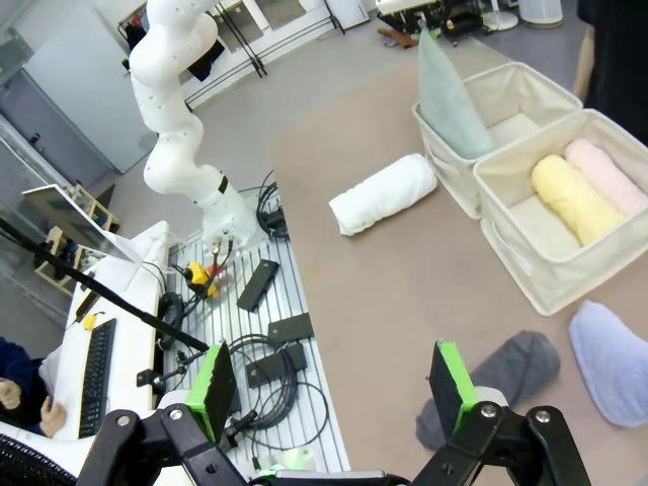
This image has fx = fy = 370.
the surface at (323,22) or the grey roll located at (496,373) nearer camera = the grey roll located at (496,373)
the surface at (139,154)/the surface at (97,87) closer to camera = the surface at (97,87)
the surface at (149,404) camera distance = 0.83m
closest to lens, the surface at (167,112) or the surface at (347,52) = the surface at (167,112)
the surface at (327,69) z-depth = 3.17m
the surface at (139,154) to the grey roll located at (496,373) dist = 4.77m
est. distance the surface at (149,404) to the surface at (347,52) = 3.43m
